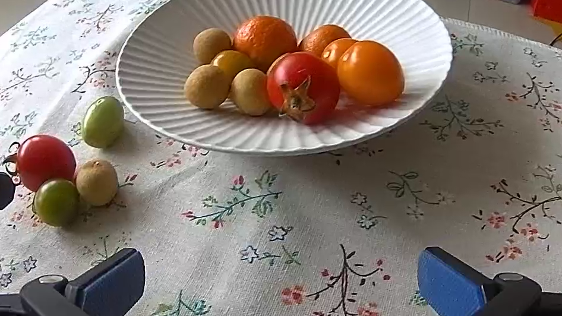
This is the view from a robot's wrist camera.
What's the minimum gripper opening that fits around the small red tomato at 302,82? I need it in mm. About 39 millimeters.
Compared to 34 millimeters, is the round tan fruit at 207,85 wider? no
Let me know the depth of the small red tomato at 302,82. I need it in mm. Estimated at 217 millimeters.
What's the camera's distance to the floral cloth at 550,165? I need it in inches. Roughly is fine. Roughly 9 inches from the viewpoint.
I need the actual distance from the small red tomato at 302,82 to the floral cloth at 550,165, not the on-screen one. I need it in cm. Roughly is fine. 16 centimeters
